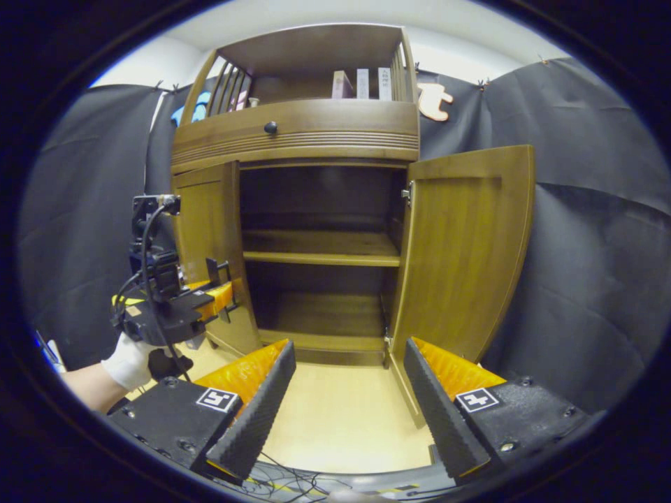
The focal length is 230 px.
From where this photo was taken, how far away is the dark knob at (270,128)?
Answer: 360 millimetres
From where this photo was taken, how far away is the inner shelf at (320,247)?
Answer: 543 millimetres
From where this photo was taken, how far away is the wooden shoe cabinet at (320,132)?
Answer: 371 millimetres
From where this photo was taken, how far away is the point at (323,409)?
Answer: 418 millimetres
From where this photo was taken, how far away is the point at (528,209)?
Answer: 130 millimetres
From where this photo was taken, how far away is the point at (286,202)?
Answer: 814 millimetres
